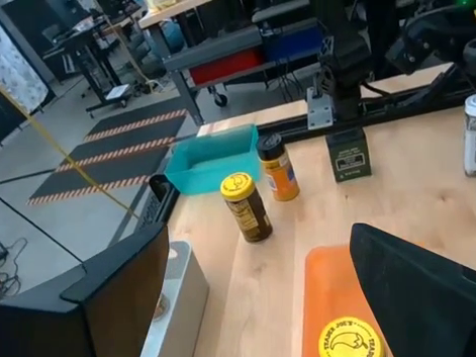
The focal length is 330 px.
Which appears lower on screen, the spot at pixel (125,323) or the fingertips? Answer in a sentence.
In the image, the spot at pixel (125,323) appears lower than the fingertips.
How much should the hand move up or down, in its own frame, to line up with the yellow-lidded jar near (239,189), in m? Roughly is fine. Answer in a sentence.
The up/down move of the end effector in its own frame that lines it up with the yellow-lidded jar near (239,189) is 0.11 meters down.
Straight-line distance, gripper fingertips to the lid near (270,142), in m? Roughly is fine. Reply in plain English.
Straight-line range from the fingertips to the lid near (270,142): 0.42 meters.
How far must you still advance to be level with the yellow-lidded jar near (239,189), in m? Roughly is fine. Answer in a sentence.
The axial distance from the jaws to the yellow-lidded jar near (239,189) is 0.33 meters.
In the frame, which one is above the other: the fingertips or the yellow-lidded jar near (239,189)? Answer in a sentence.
In the frame, the yellow-lidded jar near (239,189) is above the fingertips.
